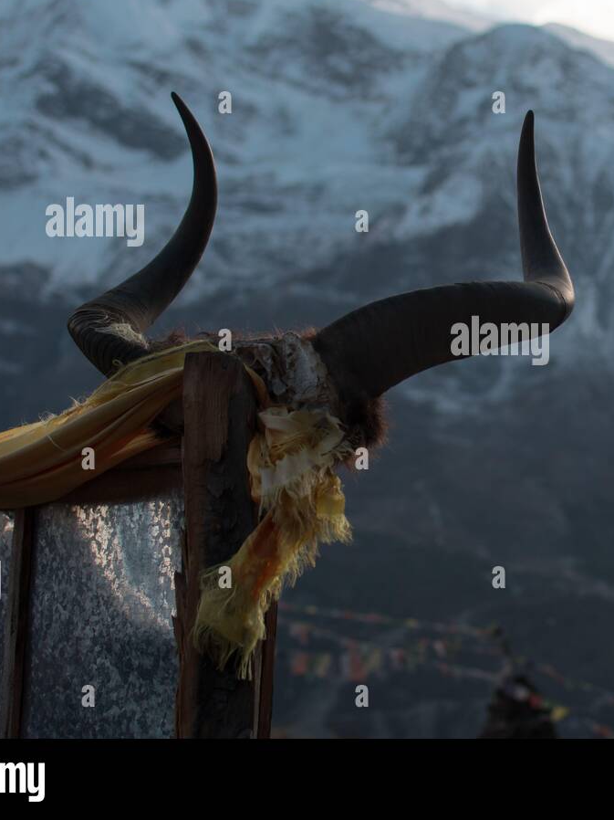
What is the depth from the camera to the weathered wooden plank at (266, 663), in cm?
418.0
